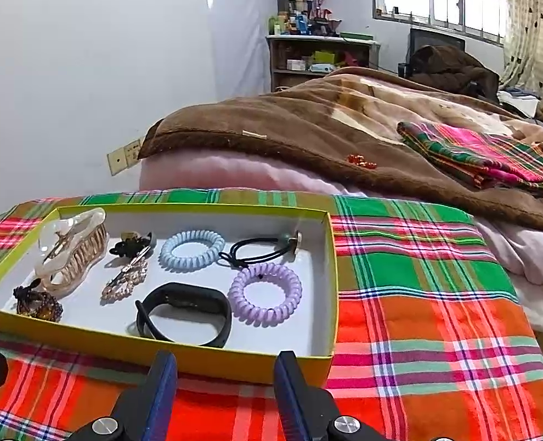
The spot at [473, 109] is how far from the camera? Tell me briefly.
It's roughly 134.4 cm from the lens.
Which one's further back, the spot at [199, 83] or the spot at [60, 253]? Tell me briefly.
That would be the spot at [199, 83].
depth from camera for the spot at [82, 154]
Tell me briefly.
Roughly 103.5 cm from the viewpoint.
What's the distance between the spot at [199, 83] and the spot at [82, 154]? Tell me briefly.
Best guess: 76.3 cm.
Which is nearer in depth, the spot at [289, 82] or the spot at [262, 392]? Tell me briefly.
The spot at [262, 392] is nearer.
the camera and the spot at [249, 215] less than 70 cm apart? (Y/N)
Y
